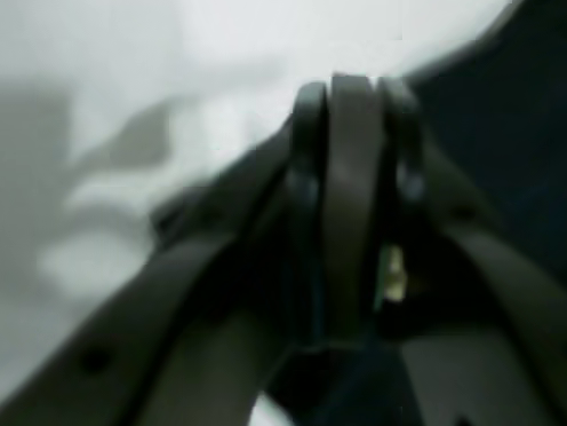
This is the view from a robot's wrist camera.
The camera sees point (333, 403) at a depth of 30 centimetres.
The depth of point (186, 190) is 26 centimetres.
In this image, the depth of point (540, 52) is roughly 26 centimetres.
Of point (63, 23) and point (536, 152), the one in front from the camera's view is point (63, 23).
